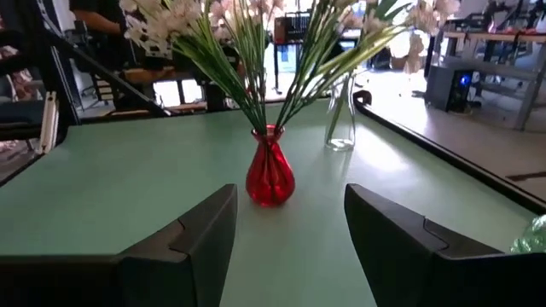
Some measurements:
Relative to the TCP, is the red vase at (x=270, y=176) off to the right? No.
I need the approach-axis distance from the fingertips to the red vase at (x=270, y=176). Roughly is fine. 9 in.
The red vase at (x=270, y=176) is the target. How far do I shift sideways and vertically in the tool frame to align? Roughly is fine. Left by 1 in, then down by 4 in.
